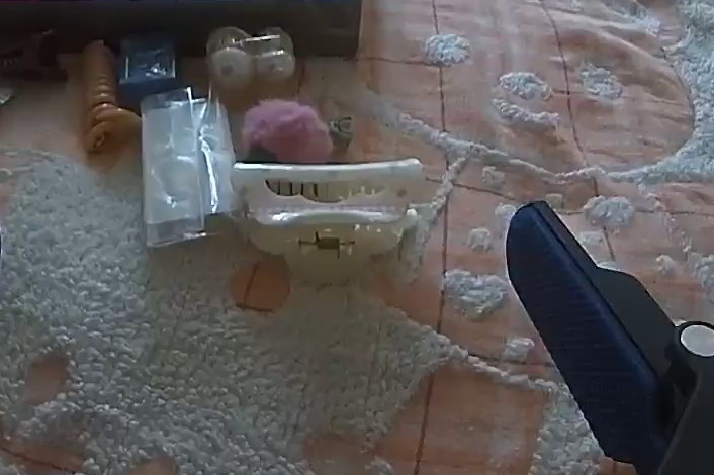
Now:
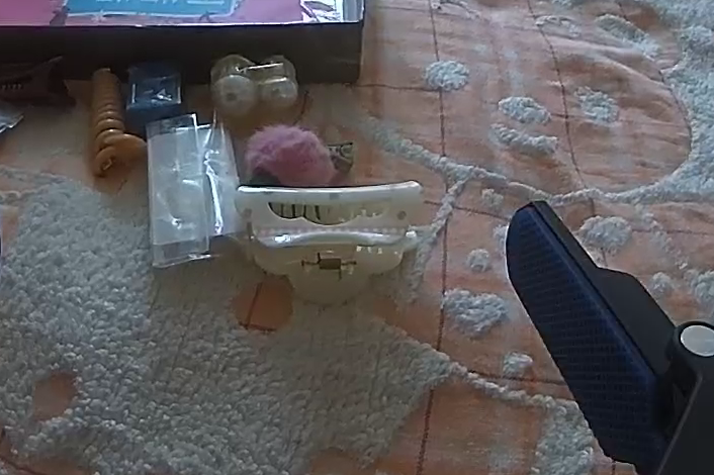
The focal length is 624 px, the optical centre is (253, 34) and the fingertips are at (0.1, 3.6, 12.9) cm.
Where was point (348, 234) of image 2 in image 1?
[347, 212]
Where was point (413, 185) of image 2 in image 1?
[413, 162]
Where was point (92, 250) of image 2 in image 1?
[85, 229]
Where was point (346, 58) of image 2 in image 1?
[344, 30]
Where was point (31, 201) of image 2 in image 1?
[23, 179]
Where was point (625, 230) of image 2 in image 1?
[628, 211]
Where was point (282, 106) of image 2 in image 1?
[279, 80]
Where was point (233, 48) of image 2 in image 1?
[229, 20]
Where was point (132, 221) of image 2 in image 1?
[126, 199]
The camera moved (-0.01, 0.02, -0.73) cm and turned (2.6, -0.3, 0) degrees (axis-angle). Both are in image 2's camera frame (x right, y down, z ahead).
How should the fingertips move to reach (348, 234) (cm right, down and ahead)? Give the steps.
Same point in image 1: (347, 212)
Lens distortion: small
Corrected for the turn = (347, 212) rotated by (-2.6, 0.3, 0) degrees = (352, 243)
Parallax in y = 243 - 234 = 9 px, too small to triangulate
Estimated depth: about 22.3 cm
Right of the camera: about 3.6 cm
Down from the camera: about 7.5 cm
From the fingertips = (right, down, depth) - fingertips = (3.6, 7.5, 22.3) - (0.1, 3.6, 12.9) = (3.5, 3.9, 9.4) cm
Is that point where the fingertips would close? no
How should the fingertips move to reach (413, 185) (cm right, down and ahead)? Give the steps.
Same point in image 1: (413, 162)
Lens distortion: small
Corrected for the turn = (413, 162) rotated by (-2.6, 0.3, 0) degrees = (418, 192)
Parallax in y = 192 - 185 = 7 px, too small to triangulate
Estimated depth: about 24.2 cm
Right of the camera: about 6.5 cm
Down from the camera: about 6.1 cm
From the fingertips = (right, down, depth) - fingertips = (6.5, 6.1, 24.2) - (0.1, 3.6, 12.9) = (6.4, 2.5, 11.3) cm
Is that point where the fingertips would close? no
